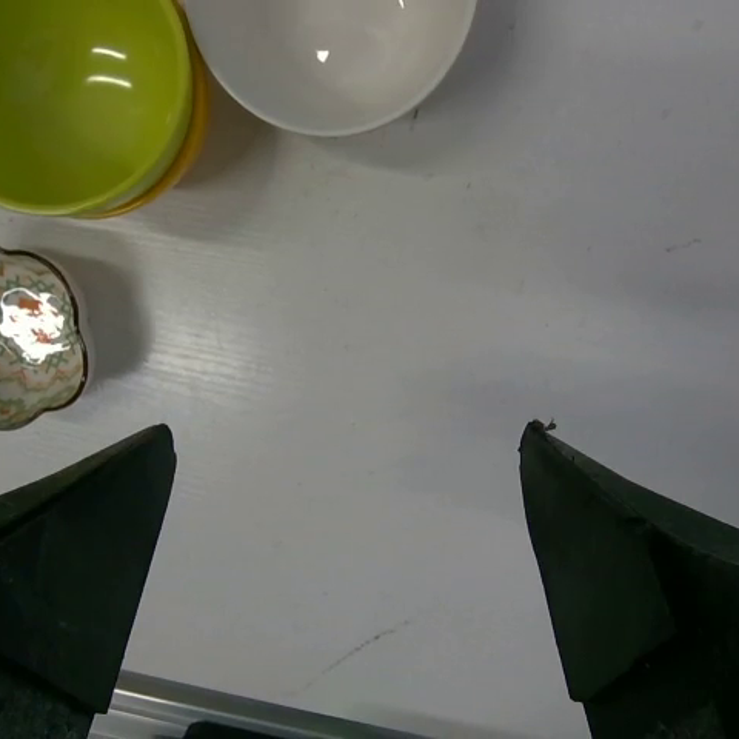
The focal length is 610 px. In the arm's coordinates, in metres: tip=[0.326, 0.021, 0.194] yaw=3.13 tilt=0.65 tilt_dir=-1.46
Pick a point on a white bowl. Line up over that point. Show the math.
White bowl: at (324, 68)
Spot straight below the gripper: (391, 324)
Offset right in the image ≈ -0.033 m
Offset up in the image ≈ 0.127 m
Image right, in the arm's axes = (cos(yaw), sin(yaw)) = (cos(3.13), sin(3.13)) = (-1.000, 0.012)
Image up, in the arm's axes = (-sin(yaw), cos(yaw)) = (-0.012, -1.000)
Move = offset right × image right + offset up × image up = -0.033 × (-1.000, 0.012) + 0.127 × (-0.012, -1.000) = (0.031, -0.127) m
Goal = tip + move = (0.326, 0.021) + (0.031, -0.127) = (0.357, -0.106) m
Length of the move = √(0.031² + (-0.127)²) = 0.131 m
Lined up before the move (within 0.02 m)? 0.131 ≥ 0.02, so no
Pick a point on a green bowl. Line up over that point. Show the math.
Green bowl: at (53, 103)
Spot straight below the gripper: (391, 324)
Offset right in the image ≈ -0.149 m
Offset up in the image ≈ 0.105 m
Image right, in the arm's axes = (cos(yaw), sin(yaw)) = (cos(3.13), sin(3.13)) = (-1.000, 0.012)
Image up, in the arm's axes = (-sin(yaw), cos(yaw)) = (-0.012, -1.000)
Move = offset right × image right + offset up × image up = -0.149 × (-1.000, 0.012) + 0.105 × (-0.012, -1.000) = (0.148, -0.107) m
Goal = tip + move = (0.326, 0.021) + (0.148, -0.107) = (0.474, -0.086) m
Length of the move = √(0.148² + (-0.107)²) = 0.183 m
Lined up before the move (within 0.02 m)? 0.183 ≥ 0.02, so no
